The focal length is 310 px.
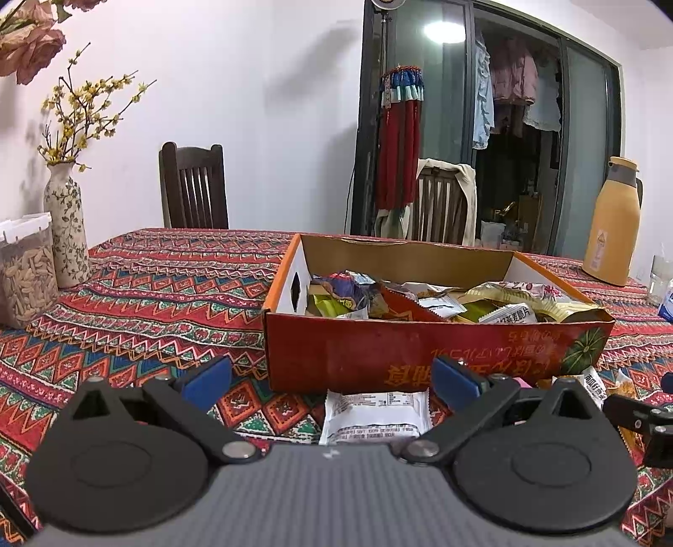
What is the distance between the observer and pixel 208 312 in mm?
337

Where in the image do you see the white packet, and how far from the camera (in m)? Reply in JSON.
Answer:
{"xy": [376, 414], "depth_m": 0.185}

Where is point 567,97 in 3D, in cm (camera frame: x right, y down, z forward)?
(186.9, -145.7, 165.1)

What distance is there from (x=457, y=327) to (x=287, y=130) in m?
1.861

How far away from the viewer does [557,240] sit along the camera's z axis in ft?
6.897

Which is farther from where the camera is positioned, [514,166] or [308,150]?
[514,166]

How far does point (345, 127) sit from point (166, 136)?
1274mm

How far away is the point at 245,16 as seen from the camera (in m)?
1.084

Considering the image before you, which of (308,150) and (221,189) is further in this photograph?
(308,150)

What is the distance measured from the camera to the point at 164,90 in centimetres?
69.1

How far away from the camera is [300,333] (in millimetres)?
208

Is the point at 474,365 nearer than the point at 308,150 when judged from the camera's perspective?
Yes

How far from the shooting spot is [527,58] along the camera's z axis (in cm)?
189.3

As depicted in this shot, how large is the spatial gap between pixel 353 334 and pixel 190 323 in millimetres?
192

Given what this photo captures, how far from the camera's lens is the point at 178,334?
11.19 inches

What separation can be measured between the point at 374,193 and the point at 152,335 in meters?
1.504

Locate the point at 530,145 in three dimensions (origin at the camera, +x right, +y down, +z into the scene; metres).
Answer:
(2.478, -1.690, 3.102)

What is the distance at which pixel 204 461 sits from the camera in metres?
0.052
